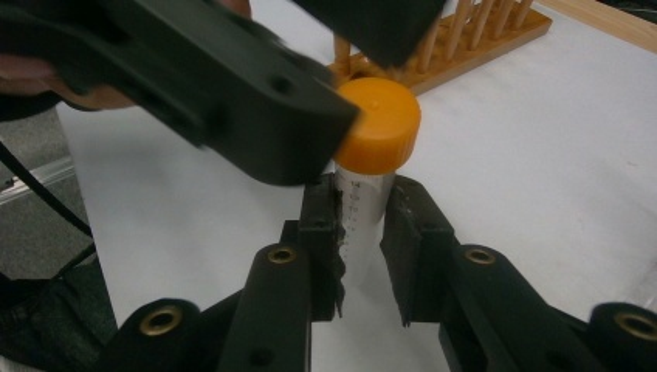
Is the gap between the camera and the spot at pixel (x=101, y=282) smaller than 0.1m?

no

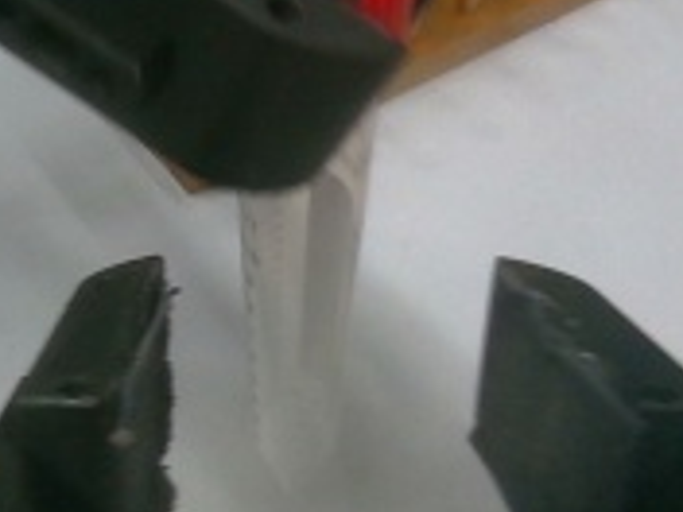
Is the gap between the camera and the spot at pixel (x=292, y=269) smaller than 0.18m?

yes

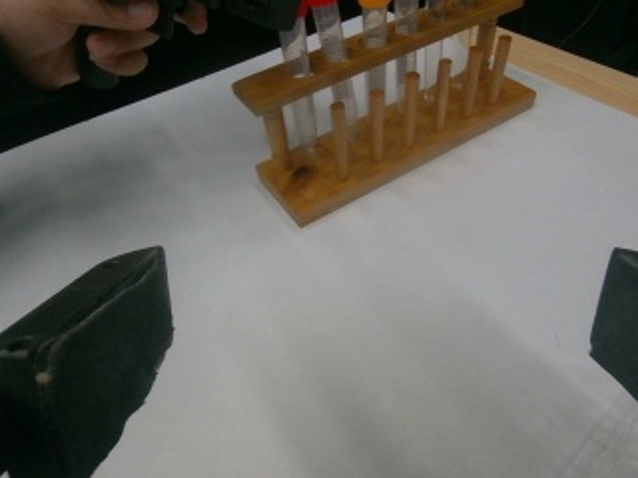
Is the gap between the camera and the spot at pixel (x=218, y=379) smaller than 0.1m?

no

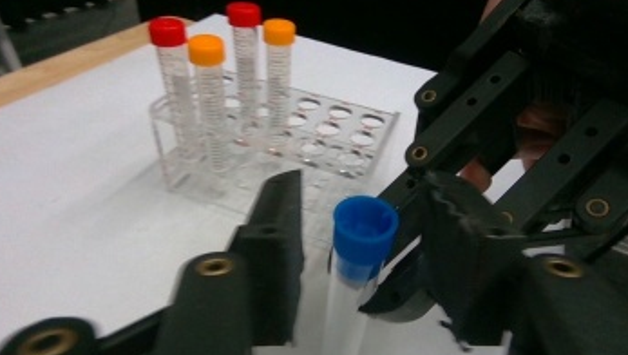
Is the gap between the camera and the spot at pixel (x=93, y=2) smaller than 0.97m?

no

